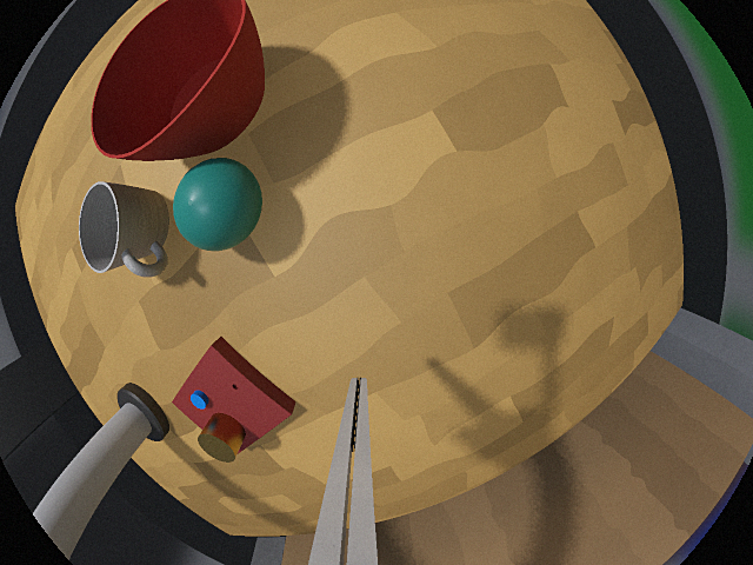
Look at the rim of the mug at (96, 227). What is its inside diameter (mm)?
67
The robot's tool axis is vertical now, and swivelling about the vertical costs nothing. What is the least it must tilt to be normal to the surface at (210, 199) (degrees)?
23
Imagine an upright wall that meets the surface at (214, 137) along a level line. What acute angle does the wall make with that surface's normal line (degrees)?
78
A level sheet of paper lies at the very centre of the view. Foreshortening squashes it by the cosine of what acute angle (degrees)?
14
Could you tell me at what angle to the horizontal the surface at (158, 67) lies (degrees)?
78
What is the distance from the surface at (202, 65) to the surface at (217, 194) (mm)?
167
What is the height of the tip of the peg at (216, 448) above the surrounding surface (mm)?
32
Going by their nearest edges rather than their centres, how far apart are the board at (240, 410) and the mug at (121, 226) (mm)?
74
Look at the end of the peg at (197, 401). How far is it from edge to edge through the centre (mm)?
18
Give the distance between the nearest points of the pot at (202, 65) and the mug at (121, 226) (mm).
25
